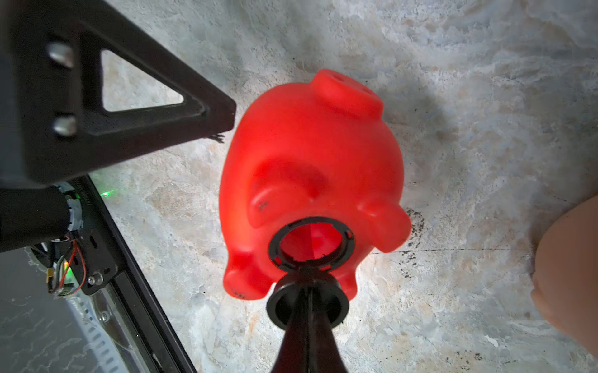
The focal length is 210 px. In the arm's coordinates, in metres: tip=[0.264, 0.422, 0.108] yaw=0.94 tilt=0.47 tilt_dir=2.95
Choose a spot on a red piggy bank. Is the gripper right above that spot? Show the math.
Red piggy bank: pixel (327, 150)
Where the gripper would land: (328, 237)
Gap right in the picture ~ 0.010 m
Gap up in the picture ~ 0.063 m
Picture right, in the arm's axes = (cos(yaw), sin(yaw)) = (cos(0.94), sin(0.94)) = (0.590, 0.808)
Picture up, in the arm's axes = (-sin(yaw), cos(yaw)) = (-0.808, 0.590)
Move = gap right * picture right + gap up * picture up = 0.010 * (0.590, 0.808) + 0.063 * (-0.808, 0.590) = (-0.045, 0.045) m
New position = tip + move = (0.264, 0.422) + (-0.045, 0.045) = (0.219, 0.467) m
Distance to move = sqrt((-0.045)**2 + 0.045**2) = 0.064 m
Lined up (within 0.02 m)? 0.064 >= 0.02, so no
